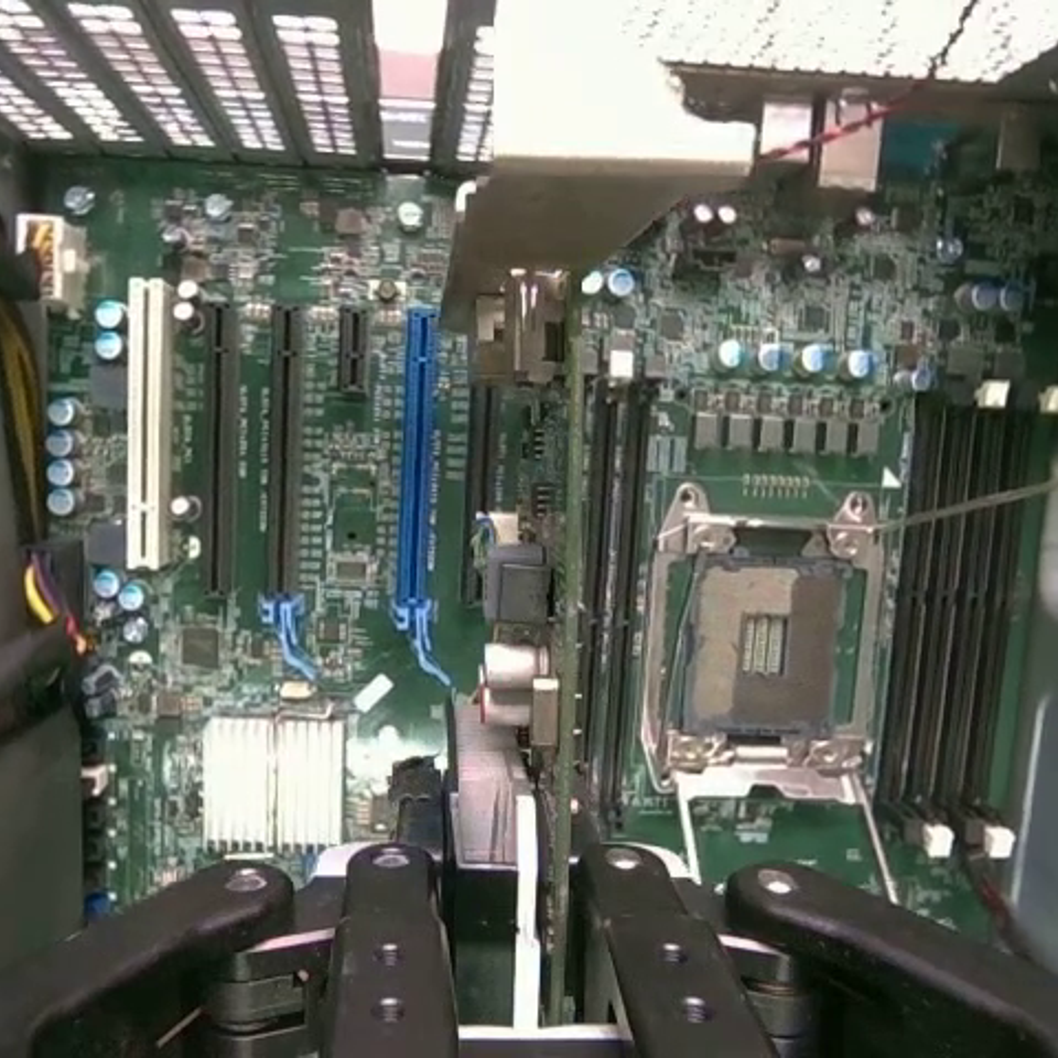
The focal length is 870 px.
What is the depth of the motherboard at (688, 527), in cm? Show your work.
Real size ~ 31.5 cm
Edge pixels: (52, 511), (1035, 536)
Size in the image = sqrt((1035 - 52)**2 + (536 - 511)**2) = 983 px
Depth = focal length * real size / size in the image = 870 * 31.5 / 983 = 27.9 cm
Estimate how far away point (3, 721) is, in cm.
22.0
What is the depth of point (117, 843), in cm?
28.3
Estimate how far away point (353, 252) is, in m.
0.27
